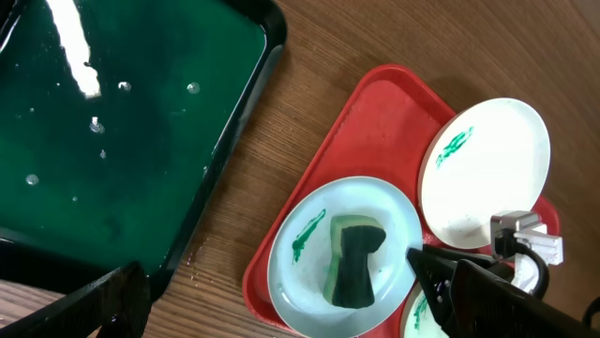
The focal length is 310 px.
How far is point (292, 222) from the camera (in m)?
0.313
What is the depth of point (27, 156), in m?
0.232
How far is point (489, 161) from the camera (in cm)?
38.4
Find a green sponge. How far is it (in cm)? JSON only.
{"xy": [357, 230], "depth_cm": 30.5}
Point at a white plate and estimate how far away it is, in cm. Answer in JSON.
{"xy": [359, 195], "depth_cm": 33.3}
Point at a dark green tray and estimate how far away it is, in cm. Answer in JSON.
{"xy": [115, 154], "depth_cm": 25.2}
